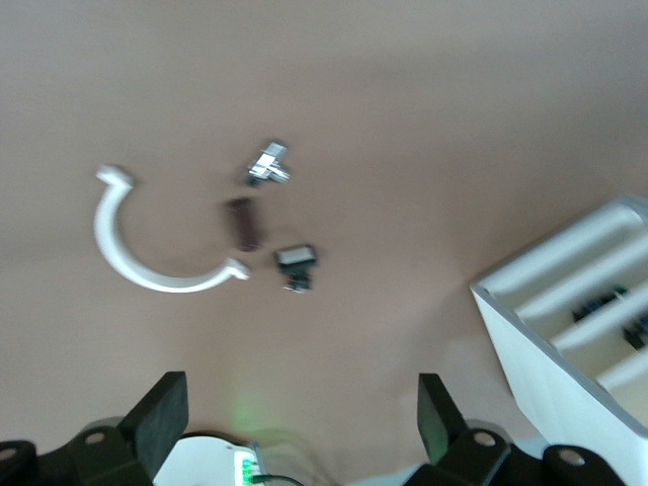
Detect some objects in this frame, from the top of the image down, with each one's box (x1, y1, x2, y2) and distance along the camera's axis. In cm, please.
- silver metal part: [248, 142, 290, 183]; 44.9 cm
- white curved plastic part: [94, 165, 249, 293]; 44.6 cm
- white compartment box: [471, 196, 648, 486]; 42.6 cm
- dark brown cylinder: [227, 197, 261, 252]; 46.2 cm
- black electronic component: [275, 245, 318, 293]; 50.2 cm
- black electronic component: [572, 286, 628, 322]; 56.6 cm

